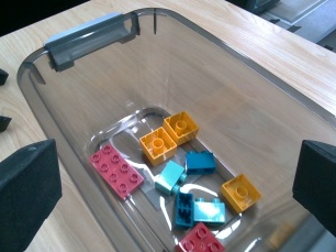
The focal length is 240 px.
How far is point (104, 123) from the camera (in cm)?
30.9
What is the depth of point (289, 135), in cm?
19.5
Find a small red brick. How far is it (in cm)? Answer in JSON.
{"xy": [201, 242], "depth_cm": 21.6}
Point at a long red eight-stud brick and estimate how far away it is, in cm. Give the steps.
Pixel: (116, 170)
Endpoints: (105, 180), (125, 161)
Size in the image = √((125 − 105)² + (180 − 161)²) = 28 px
Physical size ≈ 3.0 cm
Distance from the camera = focal length × physical size ÷ size in the image = 240 × 3.0 ÷ 28 = 25.7 cm
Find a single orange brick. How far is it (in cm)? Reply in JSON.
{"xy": [240, 193], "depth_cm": 25.3}
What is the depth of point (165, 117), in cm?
32.6
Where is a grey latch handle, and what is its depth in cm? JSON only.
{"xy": [89, 38], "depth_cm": 23.1}
